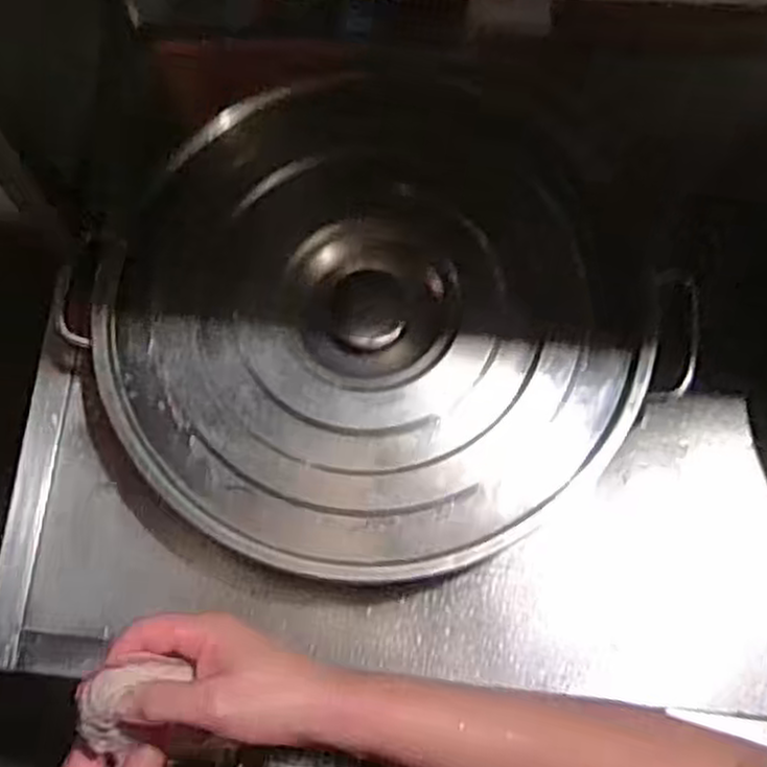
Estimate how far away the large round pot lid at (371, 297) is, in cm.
61.4
